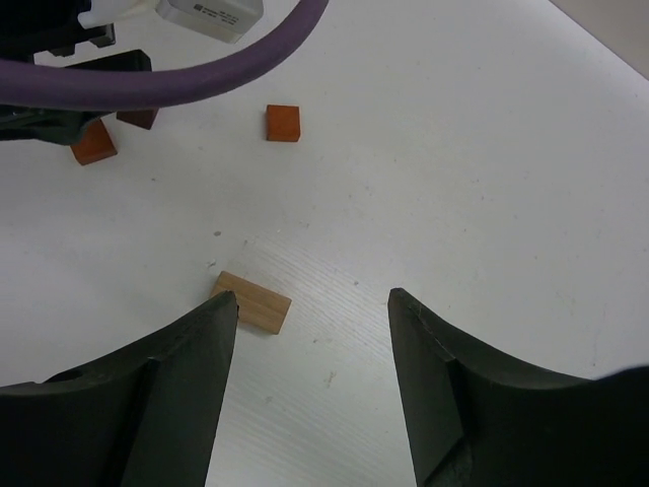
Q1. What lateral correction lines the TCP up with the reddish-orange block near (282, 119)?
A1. From here, 1.3 inches left.

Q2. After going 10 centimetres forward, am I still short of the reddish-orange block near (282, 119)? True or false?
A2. True

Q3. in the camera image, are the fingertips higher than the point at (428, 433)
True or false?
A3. True.

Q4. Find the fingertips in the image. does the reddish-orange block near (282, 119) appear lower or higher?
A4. In the image, the reddish-orange block near (282, 119) appears higher than the fingertips.

